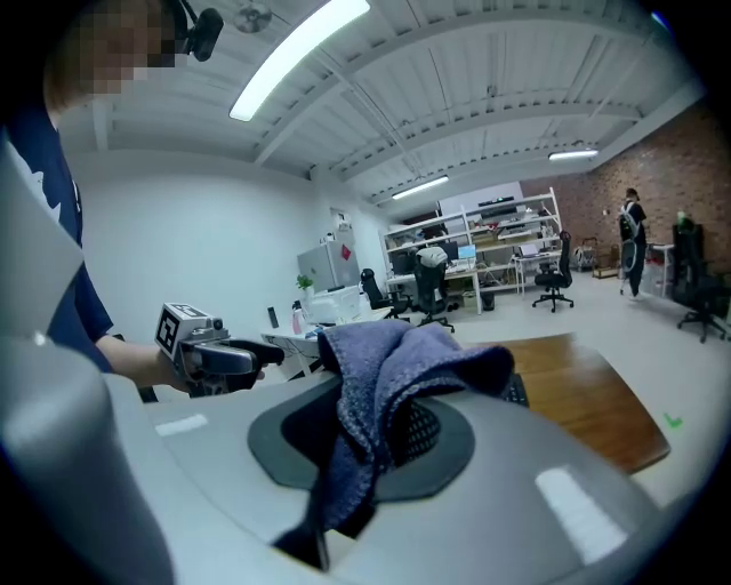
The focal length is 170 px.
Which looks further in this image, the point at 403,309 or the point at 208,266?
the point at 403,309

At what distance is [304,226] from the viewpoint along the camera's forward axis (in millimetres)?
2159

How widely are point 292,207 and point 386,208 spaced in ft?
9.459

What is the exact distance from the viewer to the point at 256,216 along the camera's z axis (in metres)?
1.612

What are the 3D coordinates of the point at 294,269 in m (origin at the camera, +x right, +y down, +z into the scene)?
(-0.881, -0.208, 1.972)

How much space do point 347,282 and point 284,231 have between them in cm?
98.8

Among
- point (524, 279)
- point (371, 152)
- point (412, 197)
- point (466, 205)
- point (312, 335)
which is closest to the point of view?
point (312, 335)

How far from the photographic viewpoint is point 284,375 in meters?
1.665

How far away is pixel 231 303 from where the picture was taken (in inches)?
52.94

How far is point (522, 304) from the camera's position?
2.249 metres

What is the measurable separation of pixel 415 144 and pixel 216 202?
259.1cm

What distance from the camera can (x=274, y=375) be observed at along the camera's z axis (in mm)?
1567

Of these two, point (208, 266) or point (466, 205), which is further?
point (466, 205)

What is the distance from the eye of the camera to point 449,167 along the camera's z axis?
3024mm

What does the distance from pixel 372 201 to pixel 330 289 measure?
325.8 centimetres

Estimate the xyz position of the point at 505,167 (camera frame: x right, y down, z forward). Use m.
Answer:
(3.059, -2.637, 2.730)

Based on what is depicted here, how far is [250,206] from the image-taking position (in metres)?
1.559
